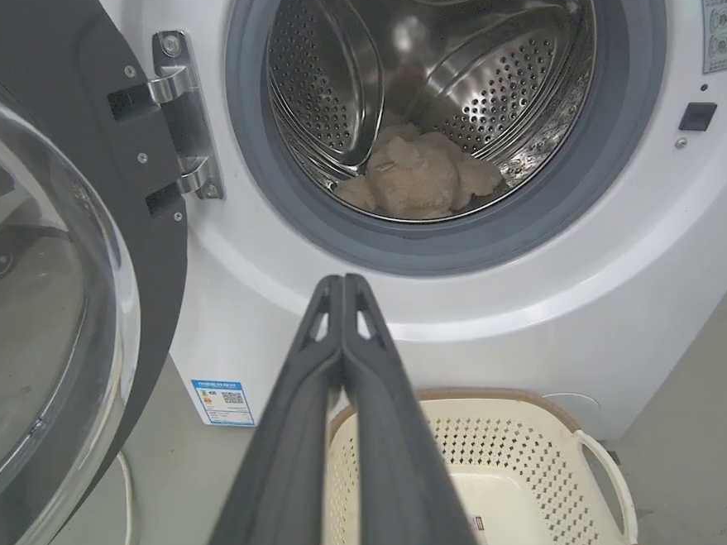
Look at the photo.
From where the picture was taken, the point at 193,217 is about 385 millimetres away.
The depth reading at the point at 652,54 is 283 millimetres.
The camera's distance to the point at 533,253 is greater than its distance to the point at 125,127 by 142 millimetres.
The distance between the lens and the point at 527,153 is 672 millimetres.
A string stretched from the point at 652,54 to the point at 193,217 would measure 401 millimetres.
